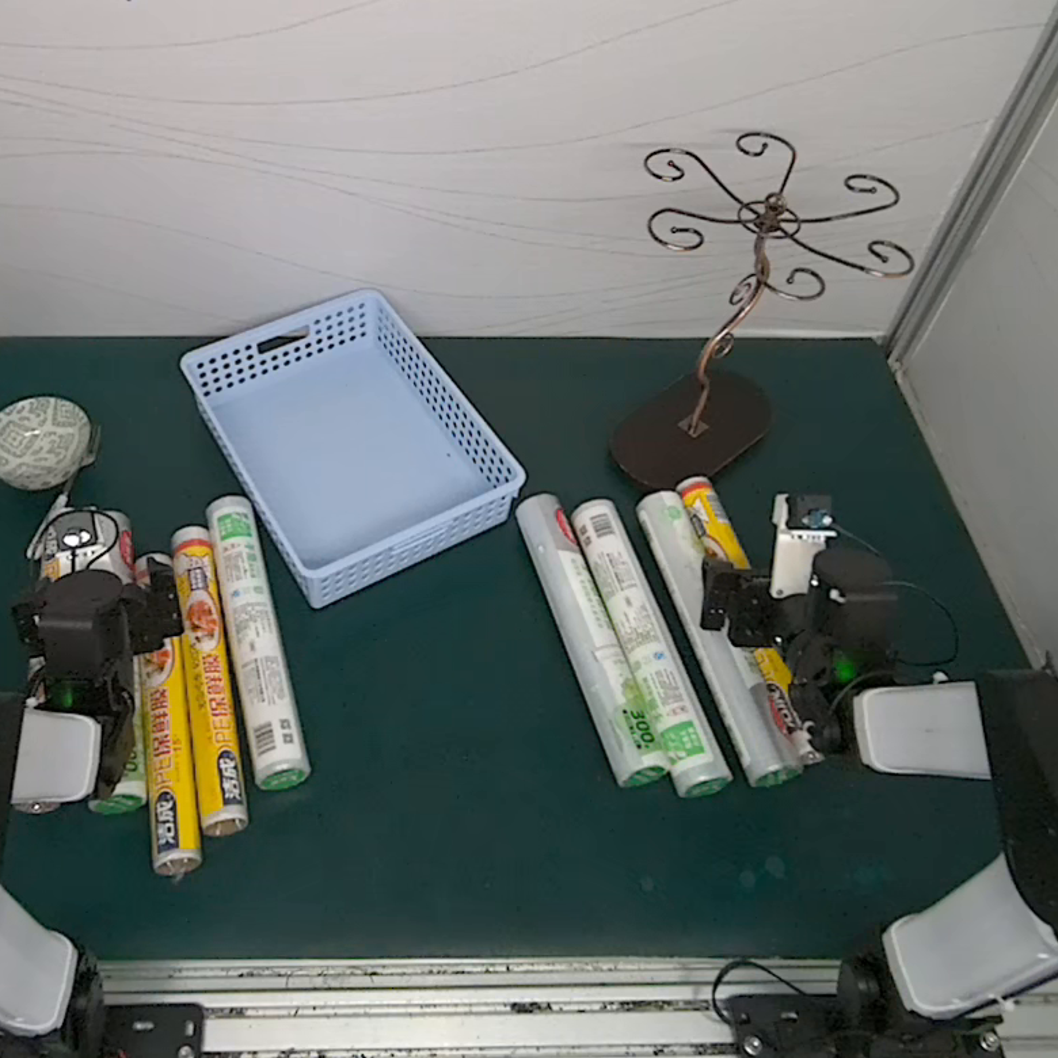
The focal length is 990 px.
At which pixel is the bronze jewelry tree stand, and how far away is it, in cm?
(699, 422), 113.4 cm
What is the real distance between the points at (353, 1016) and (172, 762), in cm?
24.8
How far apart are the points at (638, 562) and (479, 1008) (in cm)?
43.1
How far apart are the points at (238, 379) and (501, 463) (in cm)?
33.4
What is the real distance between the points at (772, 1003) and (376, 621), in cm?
46.5
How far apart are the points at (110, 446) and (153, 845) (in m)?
0.465
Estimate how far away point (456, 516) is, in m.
0.986
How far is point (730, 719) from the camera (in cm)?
89.9
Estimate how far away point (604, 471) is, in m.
1.141
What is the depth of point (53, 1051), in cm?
63.1
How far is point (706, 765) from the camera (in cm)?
86.0
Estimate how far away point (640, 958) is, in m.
0.809
